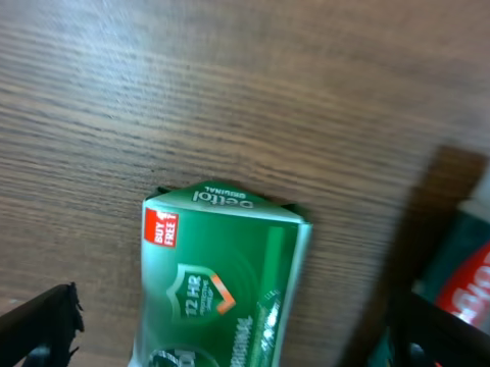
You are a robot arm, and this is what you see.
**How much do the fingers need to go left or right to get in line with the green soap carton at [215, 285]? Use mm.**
left: 5 millimetres

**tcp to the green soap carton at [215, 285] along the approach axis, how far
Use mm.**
13 millimetres

